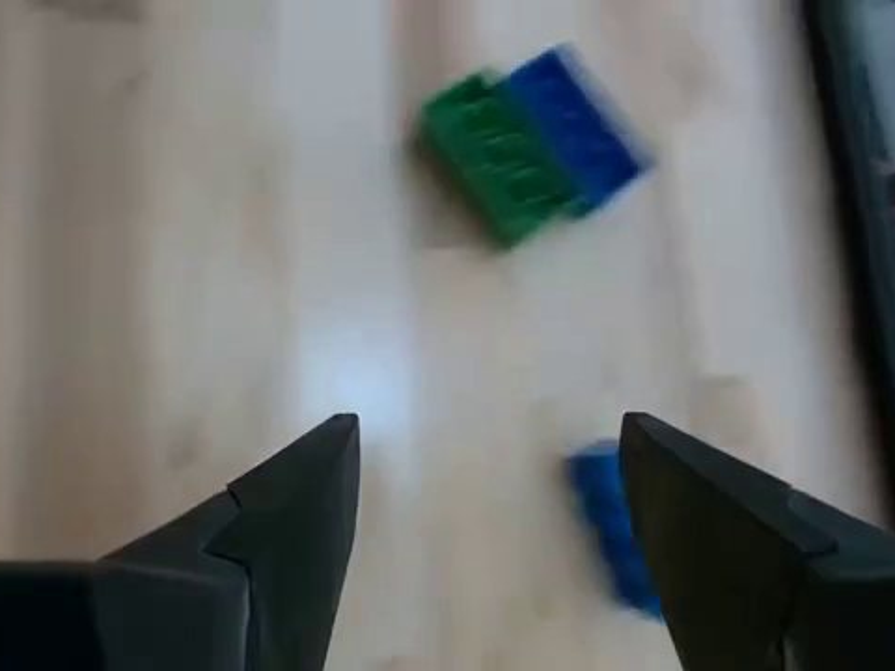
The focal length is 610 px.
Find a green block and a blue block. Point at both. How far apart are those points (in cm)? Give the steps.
Green block: pixel (478, 131), depth ≈ 22.8 cm
Blue block: pixel (593, 150), depth ≈ 23.7 cm
Gap across the image ≈ 4.6 cm
Depth gap = 23.7 - 22.8 = 0.9 cm
Distance = √(gap across the image² + depth gap²) = √(4.6² + 0.9²) = 4.7 cm
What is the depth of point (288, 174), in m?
0.222
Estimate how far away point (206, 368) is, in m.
0.202
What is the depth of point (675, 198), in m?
0.273
